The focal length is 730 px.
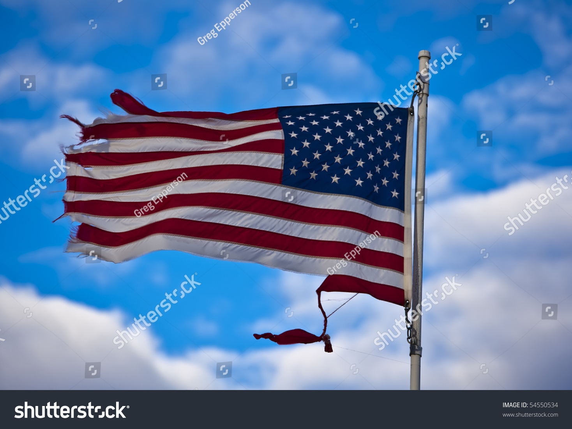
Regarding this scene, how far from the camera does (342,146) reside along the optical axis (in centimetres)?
1548

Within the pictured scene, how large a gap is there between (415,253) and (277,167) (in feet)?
11.7

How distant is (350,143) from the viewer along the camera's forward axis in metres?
15.5

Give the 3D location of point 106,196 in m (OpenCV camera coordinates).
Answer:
(-3.93, -0.39, 15.88)

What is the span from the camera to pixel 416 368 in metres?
13.1

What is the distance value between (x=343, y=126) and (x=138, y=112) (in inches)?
182

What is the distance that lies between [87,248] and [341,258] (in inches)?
216

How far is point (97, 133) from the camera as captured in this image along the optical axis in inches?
639

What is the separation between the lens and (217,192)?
50.1 feet

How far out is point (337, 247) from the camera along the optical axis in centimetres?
1456

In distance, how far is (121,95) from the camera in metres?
16.3

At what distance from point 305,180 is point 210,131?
246 cm

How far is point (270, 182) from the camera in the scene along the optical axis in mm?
15297

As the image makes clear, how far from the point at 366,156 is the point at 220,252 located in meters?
3.66

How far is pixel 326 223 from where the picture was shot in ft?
48.5

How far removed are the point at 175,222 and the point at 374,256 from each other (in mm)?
4135

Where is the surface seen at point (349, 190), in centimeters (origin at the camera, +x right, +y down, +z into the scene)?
(130, -49, 1498)

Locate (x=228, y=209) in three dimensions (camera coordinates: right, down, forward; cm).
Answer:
(-119, -10, 1510)
